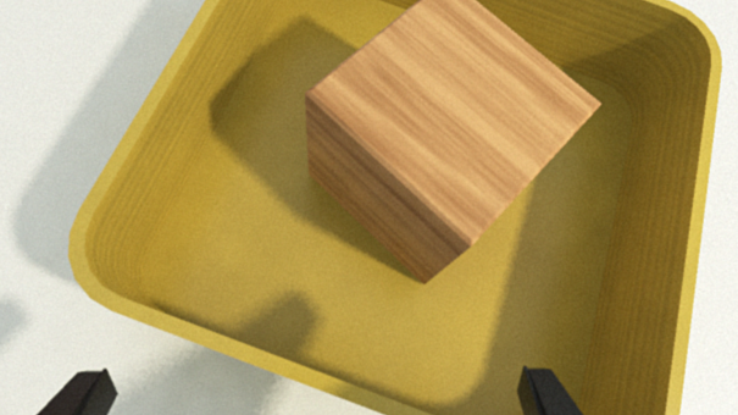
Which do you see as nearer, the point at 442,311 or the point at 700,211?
the point at 700,211

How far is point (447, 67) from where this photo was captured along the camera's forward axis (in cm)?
12.4

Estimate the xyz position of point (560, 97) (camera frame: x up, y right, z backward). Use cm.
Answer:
(2.8, 4.9, -12.5)

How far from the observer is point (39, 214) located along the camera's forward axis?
15.9 cm

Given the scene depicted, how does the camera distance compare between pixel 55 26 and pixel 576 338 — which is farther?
pixel 55 26

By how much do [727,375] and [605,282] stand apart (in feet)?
0.169

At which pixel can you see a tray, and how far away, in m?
[342,300], 0.157 m

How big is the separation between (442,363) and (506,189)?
66 millimetres

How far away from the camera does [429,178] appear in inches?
4.49

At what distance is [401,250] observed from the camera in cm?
15.1

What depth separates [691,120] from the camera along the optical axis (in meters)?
0.150

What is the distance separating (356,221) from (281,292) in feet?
0.111

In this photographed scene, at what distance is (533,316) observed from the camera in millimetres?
161

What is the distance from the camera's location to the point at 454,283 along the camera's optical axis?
16.2 centimetres

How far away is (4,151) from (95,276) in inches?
3.35

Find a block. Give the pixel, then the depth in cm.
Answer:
[438, 127], 11.8 cm

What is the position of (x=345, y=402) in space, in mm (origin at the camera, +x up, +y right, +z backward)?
(-59, -7, -150)

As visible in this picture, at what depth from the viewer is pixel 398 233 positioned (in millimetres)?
142

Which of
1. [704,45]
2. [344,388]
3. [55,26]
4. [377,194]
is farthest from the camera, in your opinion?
[55,26]
